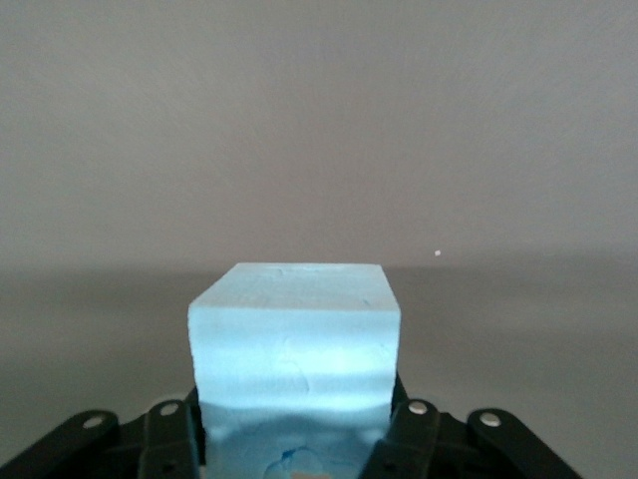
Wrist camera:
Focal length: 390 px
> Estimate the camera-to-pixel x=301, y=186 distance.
I'd say 25.7cm.
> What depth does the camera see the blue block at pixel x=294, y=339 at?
It's roughly 10.1cm from the lens.
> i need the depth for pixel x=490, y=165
Approximately 24.8cm.
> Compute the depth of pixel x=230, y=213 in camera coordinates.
Approximately 26.2cm.
